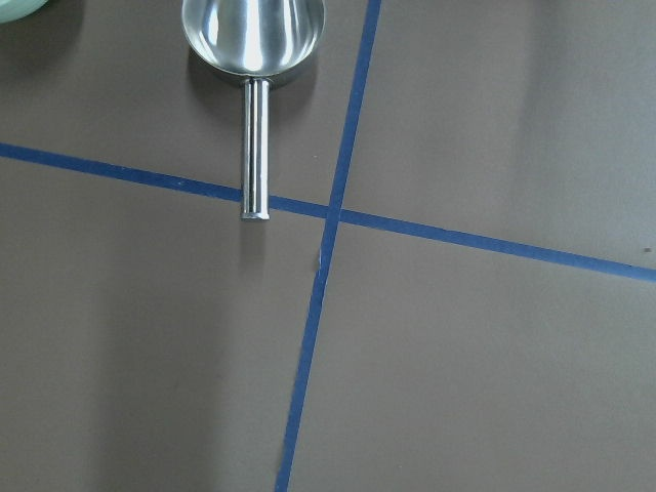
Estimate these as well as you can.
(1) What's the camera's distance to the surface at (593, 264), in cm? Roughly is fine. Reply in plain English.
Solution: The z-distance from the camera to the surface at (593, 264) is 38 centimeters.
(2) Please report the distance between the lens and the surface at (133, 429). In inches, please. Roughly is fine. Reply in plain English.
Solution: Relative to the camera, the surface at (133, 429) sits at a depth of 14 inches.
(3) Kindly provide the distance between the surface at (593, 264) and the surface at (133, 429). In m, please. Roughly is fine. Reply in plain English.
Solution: The distance separating the surface at (593, 264) and the surface at (133, 429) is roughly 0.38 meters.
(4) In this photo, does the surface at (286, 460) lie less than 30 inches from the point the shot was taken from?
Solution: Yes
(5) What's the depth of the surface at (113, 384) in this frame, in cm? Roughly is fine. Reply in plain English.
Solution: The camera sees the surface at (113, 384) at a depth of 35 centimeters.
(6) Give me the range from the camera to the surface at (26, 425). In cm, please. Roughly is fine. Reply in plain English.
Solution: Relative to the camera, the surface at (26, 425) sits at a depth of 35 centimeters.
